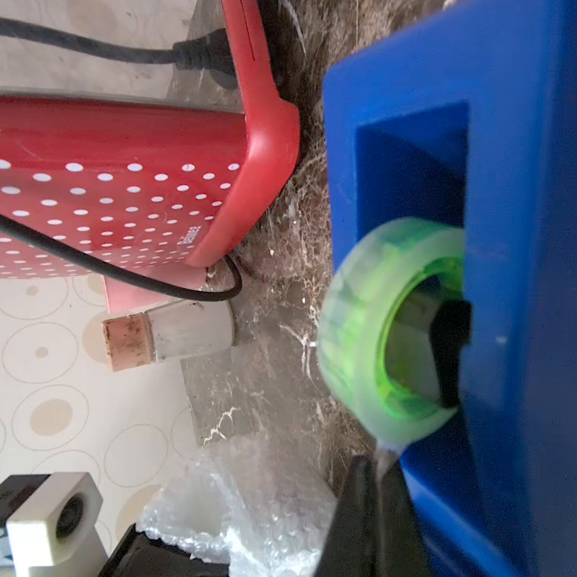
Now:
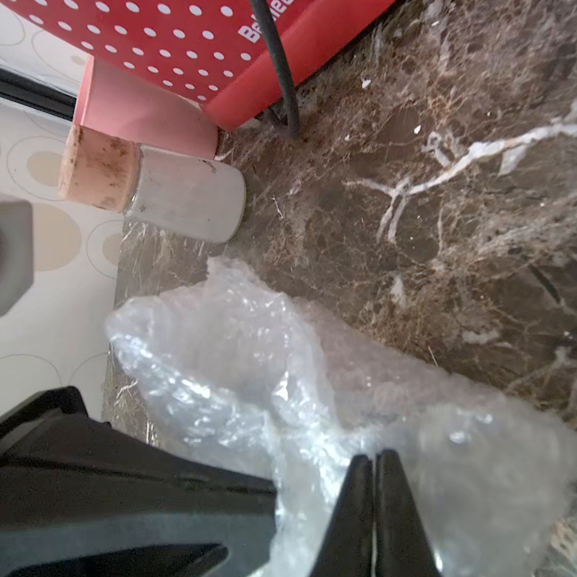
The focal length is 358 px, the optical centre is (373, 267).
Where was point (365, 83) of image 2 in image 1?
[271, 252]
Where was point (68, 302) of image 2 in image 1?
[151, 377]
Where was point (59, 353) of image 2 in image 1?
[157, 417]
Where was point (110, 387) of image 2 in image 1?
[198, 436]
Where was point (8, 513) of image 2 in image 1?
out of view
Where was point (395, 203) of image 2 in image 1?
[305, 350]
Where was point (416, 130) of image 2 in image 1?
[303, 300]
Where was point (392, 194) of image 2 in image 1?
[302, 343]
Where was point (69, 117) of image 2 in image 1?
hidden
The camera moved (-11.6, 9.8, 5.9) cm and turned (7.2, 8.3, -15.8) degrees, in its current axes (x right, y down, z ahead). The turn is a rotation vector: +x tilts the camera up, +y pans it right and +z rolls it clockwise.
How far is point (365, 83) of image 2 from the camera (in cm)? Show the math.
Same point in image 1: (271, 252)
Lens distortion: small, but non-square pixels can throw off triangulation
Estimated depth: about 21.5 cm
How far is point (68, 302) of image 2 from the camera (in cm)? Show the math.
Same point in image 1: (151, 377)
Lens distortion: small, but non-square pixels can throw off triangulation
Estimated depth: about 58.3 cm
